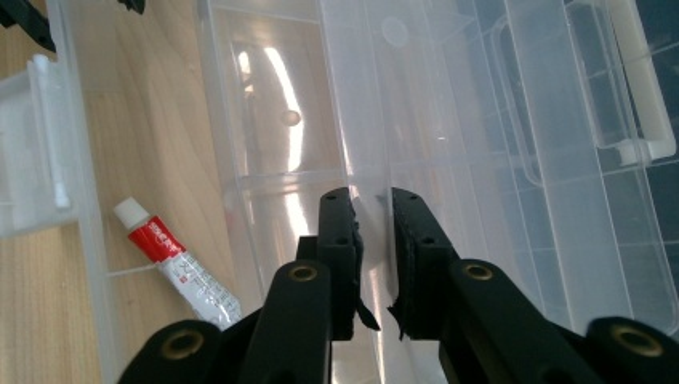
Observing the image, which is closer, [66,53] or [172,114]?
[66,53]

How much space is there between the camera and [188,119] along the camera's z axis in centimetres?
25.8

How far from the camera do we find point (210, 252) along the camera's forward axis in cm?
25.0

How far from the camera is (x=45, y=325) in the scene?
198 mm

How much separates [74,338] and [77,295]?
0.025m

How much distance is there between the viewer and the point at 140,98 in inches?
9.60

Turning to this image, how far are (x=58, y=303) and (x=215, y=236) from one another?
9.6 centimetres

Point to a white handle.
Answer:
(641, 96)

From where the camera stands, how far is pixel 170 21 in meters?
0.264

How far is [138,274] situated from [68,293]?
0.037m

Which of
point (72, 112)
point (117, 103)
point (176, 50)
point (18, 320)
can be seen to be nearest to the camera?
point (72, 112)

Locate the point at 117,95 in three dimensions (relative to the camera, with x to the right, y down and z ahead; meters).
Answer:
(-0.151, -0.066, 0.237)

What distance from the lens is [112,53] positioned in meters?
0.240

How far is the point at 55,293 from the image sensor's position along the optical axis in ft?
0.663

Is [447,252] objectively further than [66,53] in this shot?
No

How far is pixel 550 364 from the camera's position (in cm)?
4.9

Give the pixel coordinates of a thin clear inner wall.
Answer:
[372,144]

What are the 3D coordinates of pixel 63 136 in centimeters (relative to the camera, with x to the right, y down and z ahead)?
(-10.9, -2.2, 13.7)

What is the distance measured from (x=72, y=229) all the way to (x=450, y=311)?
0.765 feet
